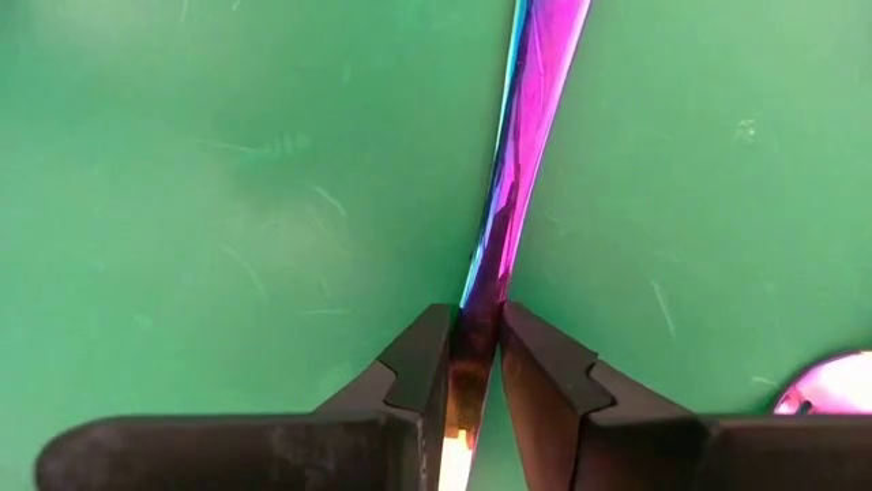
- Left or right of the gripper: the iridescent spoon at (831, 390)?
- Compared with the jaws, the iridescent spoon at (831, 390) is off to the right.
